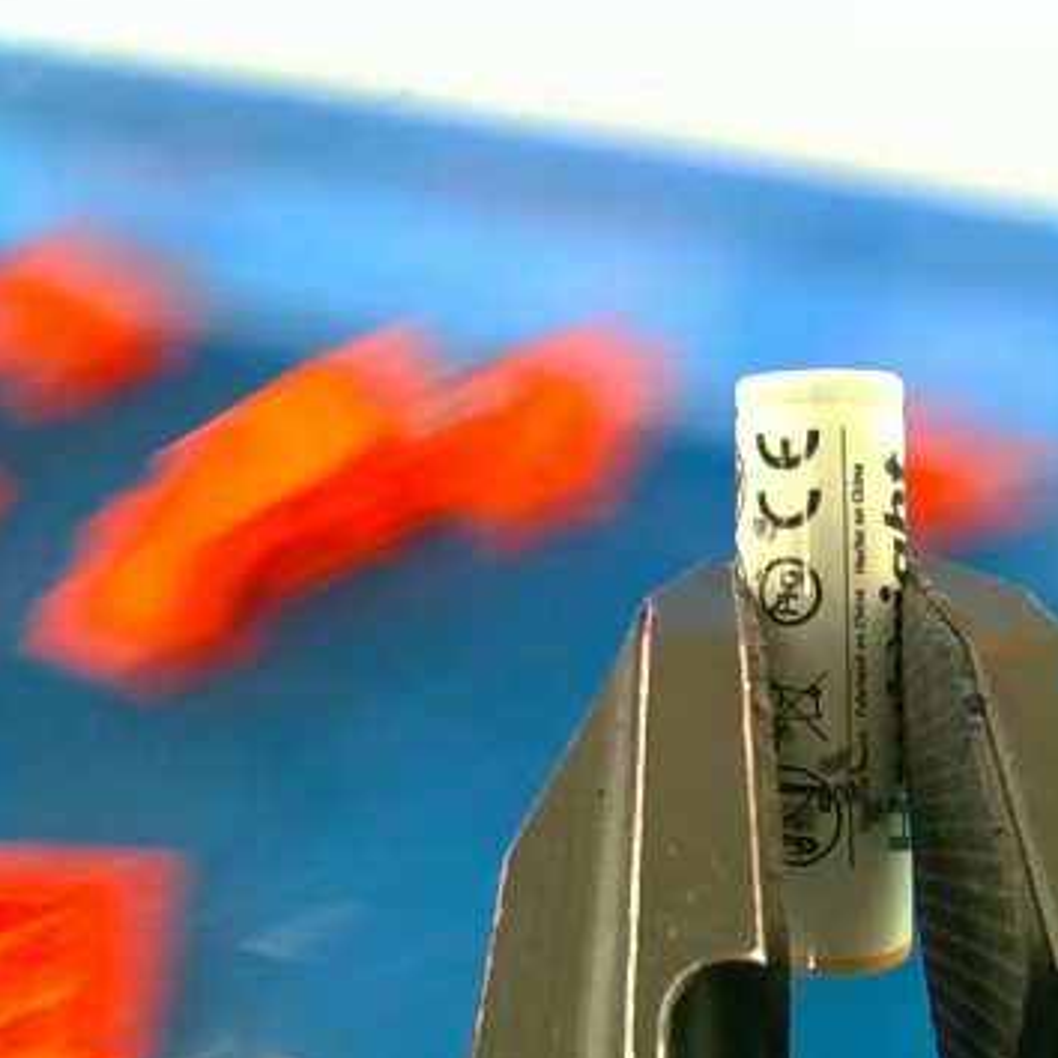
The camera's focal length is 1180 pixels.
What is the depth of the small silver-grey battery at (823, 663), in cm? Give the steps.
Physical size ≈ 4.7 cm
Edge pixels: (823, 372), (823, 969)
Size in pixels = 969 - 372 = 597 px
Distance from the camera = focal length × physical size / size in pixels = 1180 × 4.7 / 597 = 9.3 cm
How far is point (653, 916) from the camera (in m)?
0.059
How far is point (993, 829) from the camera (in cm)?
6.5
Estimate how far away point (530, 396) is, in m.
0.204
